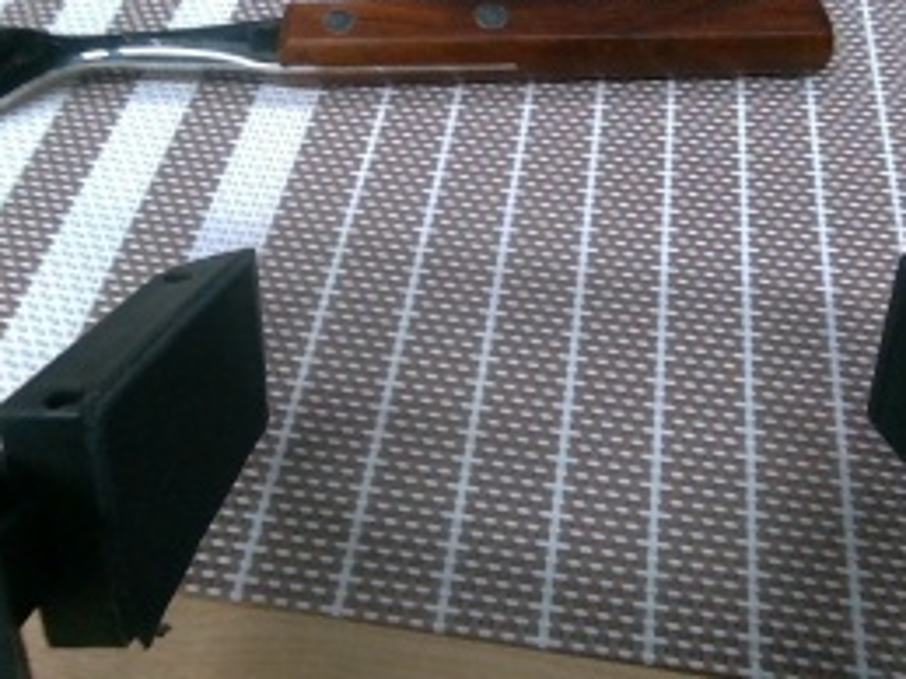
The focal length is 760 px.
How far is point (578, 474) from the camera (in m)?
0.103
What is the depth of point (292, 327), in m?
0.114
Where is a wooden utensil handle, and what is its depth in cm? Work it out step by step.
Position in the image: (701, 33)
Opposite edges: (281, 46), (830, 28)
Size in the image = √((830 - 281)² + (46 - 28)²) = 549 px
True size ≈ 9.7 cm
Depth = focal length · true size / size in the image = 760 · 9.7 / 549 = 13.4 cm
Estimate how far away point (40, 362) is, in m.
0.110
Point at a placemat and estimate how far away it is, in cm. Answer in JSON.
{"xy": [571, 467], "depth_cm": 10.3}
